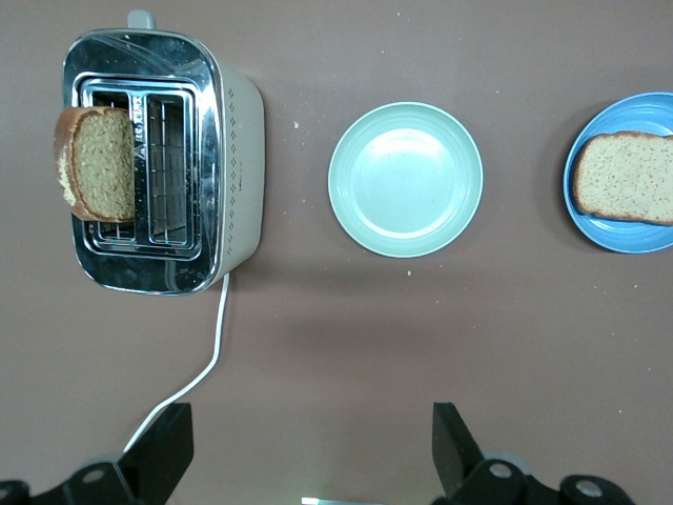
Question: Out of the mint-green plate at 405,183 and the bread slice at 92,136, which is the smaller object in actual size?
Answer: the bread slice

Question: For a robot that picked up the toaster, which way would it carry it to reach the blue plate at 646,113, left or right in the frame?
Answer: right

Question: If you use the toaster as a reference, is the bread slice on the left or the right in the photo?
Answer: left

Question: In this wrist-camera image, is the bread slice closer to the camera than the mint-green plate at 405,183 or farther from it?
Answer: closer

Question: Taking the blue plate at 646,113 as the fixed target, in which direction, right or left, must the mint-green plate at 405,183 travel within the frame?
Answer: right

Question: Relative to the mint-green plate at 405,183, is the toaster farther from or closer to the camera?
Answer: closer

